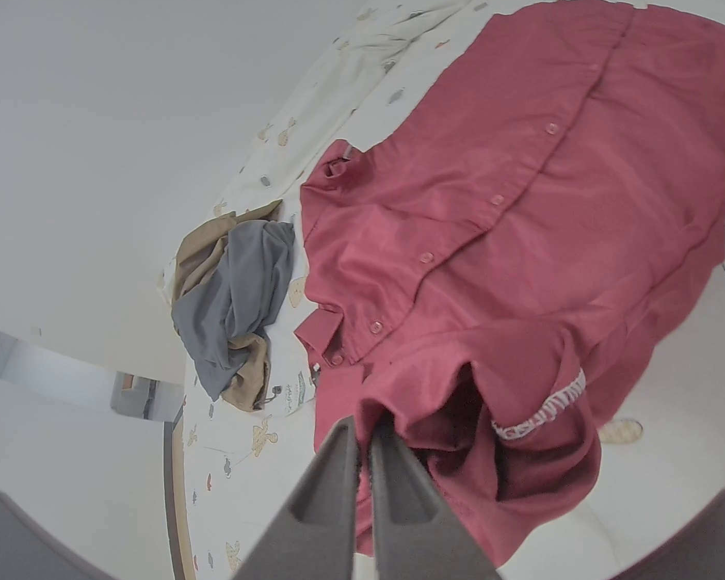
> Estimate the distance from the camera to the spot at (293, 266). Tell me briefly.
Roughly 0.480 m from the viewpoint.
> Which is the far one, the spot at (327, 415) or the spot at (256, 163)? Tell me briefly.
the spot at (256, 163)
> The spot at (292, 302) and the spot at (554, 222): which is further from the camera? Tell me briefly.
It's the spot at (292, 302).
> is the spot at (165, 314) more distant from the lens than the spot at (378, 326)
Yes
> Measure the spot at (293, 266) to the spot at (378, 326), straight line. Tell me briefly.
Just about 0.269 m.
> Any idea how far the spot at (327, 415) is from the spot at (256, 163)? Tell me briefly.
Around 0.757 m, point to point.
